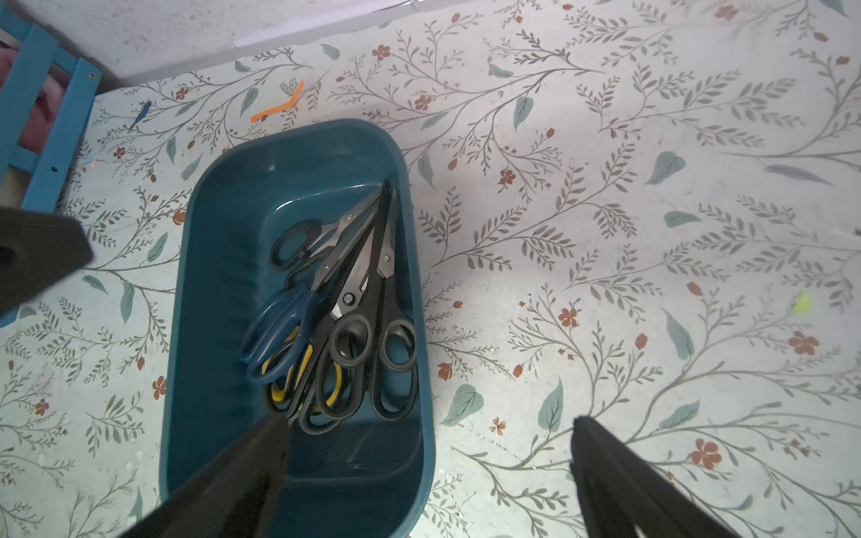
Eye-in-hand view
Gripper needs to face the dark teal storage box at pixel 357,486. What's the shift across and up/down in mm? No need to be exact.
50 millimetres left, 139 millimetres down
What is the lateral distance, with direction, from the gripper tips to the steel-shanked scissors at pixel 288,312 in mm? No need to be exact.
116 millimetres left
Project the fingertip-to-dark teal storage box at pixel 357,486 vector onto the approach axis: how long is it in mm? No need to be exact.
63 millimetres
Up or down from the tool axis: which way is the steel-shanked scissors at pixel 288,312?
down
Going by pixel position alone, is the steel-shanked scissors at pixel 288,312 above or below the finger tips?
above
